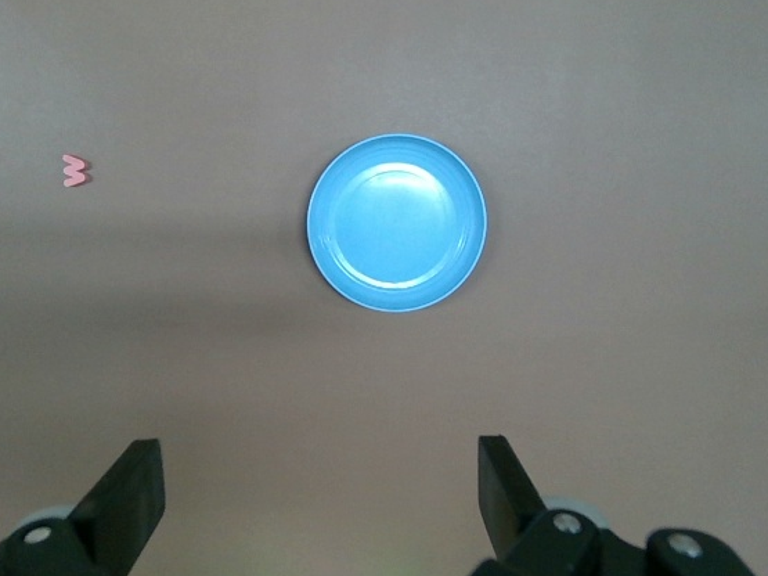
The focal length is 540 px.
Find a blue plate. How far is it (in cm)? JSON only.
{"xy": [396, 209], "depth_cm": 60.4}
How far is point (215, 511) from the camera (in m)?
0.67
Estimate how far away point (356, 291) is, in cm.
60.7
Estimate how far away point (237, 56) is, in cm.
58.0
